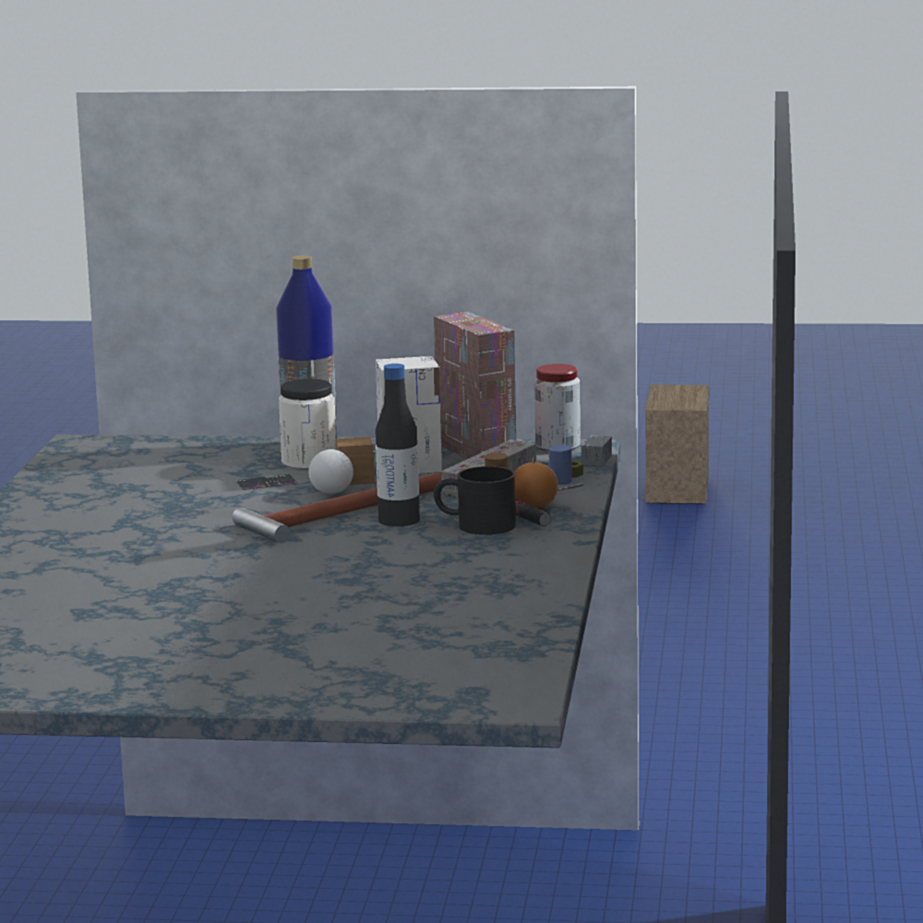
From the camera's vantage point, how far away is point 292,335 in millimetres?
3854

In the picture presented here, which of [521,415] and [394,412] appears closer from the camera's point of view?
[394,412]

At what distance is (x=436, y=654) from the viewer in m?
3.046

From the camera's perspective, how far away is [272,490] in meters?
3.729

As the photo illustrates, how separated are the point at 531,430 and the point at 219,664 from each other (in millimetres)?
1341

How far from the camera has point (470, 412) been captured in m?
3.828

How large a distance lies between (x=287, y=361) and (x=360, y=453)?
233 millimetres

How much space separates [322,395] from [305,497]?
190mm

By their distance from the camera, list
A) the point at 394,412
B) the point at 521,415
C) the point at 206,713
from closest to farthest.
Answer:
the point at 206,713, the point at 394,412, the point at 521,415

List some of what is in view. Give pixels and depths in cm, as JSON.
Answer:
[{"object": "box", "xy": [596, 450], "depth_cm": 380.3}, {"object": "bottle", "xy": [397, 454], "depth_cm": 351.3}]

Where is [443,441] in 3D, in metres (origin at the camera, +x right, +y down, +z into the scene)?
(-0.029, -0.032, 3.930)

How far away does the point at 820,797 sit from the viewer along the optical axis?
4.580 metres

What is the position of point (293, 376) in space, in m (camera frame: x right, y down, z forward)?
(-0.265, -0.134, 3.873)

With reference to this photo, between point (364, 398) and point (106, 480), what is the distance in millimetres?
634

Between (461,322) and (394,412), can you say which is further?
(461,322)

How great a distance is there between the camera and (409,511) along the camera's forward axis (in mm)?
3542

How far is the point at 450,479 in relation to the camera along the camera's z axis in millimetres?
3526

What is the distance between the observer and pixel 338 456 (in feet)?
12.070
